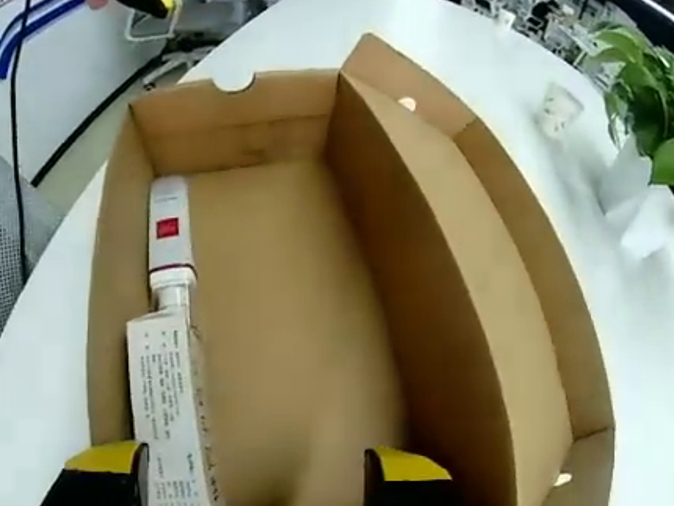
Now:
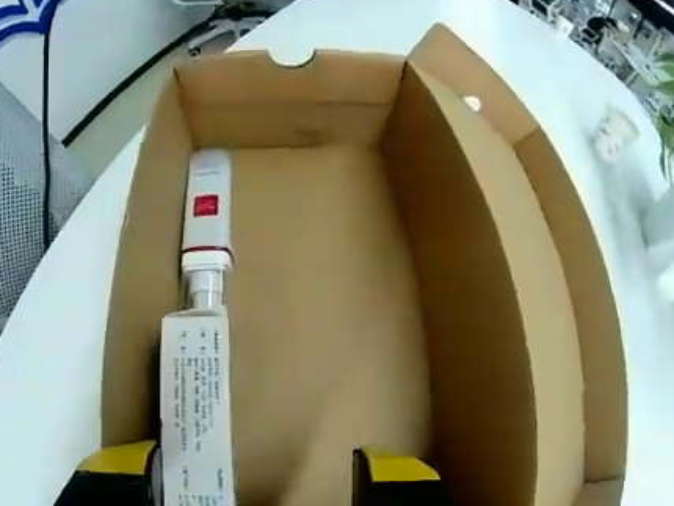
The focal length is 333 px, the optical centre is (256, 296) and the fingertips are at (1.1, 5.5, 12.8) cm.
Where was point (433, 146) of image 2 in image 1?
[371, 150]
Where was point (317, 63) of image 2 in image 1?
[257, 85]
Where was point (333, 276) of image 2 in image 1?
[292, 283]
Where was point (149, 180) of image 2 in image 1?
[114, 210]
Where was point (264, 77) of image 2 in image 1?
[210, 104]
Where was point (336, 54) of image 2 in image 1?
[274, 74]
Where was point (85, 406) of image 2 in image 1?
[72, 425]
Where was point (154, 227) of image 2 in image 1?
[122, 252]
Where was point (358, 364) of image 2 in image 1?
[327, 368]
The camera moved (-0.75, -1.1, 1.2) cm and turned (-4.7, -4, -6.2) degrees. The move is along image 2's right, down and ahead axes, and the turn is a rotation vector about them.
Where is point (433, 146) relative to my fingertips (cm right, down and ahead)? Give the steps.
In image 1: (371, 150)
Lens distortion: too large to triangulate
Depth by eye ≈ 15.5 cm
Right of the camera ≈ 10.0 cm
Down from the camera ≈ -8.5 cm
Offset = (right, down, depth) - fingertips = (10.0, -8.5, 15.5) - (1.1, 5.5, 12.8) = (8.9, -14.0, 2.7) cm
If I closed now, would that point be between the fingertips? no
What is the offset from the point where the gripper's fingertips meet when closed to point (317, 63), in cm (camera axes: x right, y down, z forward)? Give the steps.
In image 1: (257, 85)
Lens distortion: too large to triangulate
Depth by eye ≈ 16.6 cm
Right of the camera ≈ 3.7 cm
Down from the camera ≈ -14.4 cm
Offset = (right, down, depth) - fingertips = (3.7, -14.4, 16.6) - (1.1, 5.5, 12.8) = (2.6, -19.9, 3.8) cm
If I closed now, would that point be between the fingertips? no
